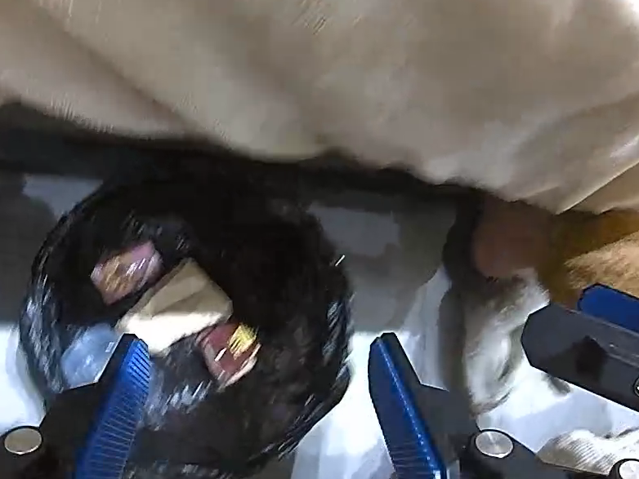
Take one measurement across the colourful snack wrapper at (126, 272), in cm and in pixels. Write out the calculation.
Actual size ≈ 6.3 cm
Endpoints: (97, 287), (159, 256)
Size in pixels = √((159 - 97)² + (287 - 256)²) = 69 px
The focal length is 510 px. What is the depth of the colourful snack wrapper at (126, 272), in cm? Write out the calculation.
Distance = focal length · actual size / size in pixels = 510 · 6.3 / 69 = 46.6 cm
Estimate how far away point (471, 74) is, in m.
0.16
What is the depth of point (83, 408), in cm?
9.1
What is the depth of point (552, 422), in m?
0.64
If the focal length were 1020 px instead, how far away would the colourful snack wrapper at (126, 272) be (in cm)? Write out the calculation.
Distance = focal length · actual size / size in pixels = 1020 · 6.3 / 69 = 93.1 cm
